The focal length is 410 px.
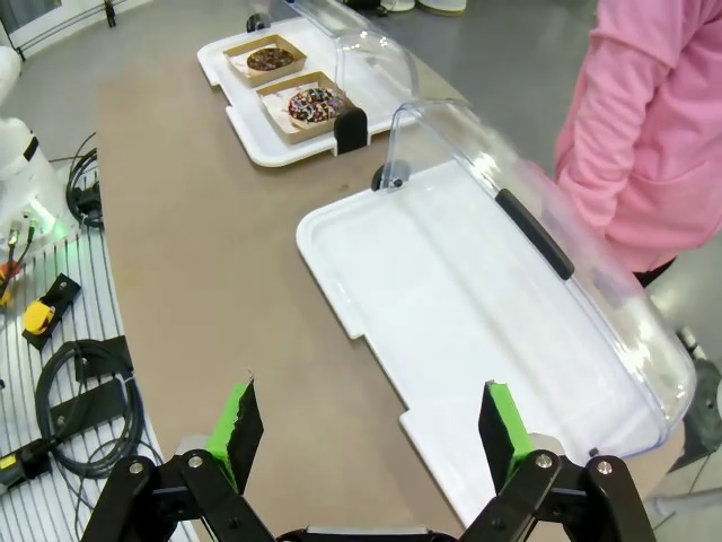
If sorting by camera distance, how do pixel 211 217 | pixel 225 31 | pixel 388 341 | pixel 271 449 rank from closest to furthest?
1. pixel 271 449
2. pixel 388 341
3. pixel 211 217
4. pixel 225 31

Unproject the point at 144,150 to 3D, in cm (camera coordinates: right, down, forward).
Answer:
(-37.8, -22.5, 61.8)

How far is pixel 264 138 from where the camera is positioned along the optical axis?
0.62 m

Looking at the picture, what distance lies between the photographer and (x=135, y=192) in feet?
1.88

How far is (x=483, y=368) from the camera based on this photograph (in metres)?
0.45

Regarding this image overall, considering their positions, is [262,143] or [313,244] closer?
[313,244]

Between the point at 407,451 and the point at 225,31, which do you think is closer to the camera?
the point at 407,451

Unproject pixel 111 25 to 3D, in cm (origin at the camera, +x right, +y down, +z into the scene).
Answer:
(-222.6, -226.1, 261.7)

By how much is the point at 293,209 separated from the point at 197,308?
192 mm

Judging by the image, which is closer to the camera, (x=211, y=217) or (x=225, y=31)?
(x=211, y=217)

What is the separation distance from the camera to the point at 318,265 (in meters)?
0.49

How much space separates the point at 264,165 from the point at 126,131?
32.7cm

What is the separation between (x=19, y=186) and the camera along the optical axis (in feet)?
1.94

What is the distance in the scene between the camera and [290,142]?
60.9 centimetres

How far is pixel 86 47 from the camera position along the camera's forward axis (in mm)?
2453

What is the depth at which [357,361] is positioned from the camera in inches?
18.05

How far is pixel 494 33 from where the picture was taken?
259.6cm

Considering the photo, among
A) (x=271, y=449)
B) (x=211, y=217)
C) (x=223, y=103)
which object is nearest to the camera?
(x=271, y=449)

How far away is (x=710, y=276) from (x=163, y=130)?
2.53 m

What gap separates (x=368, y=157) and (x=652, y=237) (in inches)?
18.28

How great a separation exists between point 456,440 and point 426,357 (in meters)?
0.10

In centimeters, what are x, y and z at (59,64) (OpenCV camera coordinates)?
(-249.1, -177.1, 234.2)

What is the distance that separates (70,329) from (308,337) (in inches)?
19.17
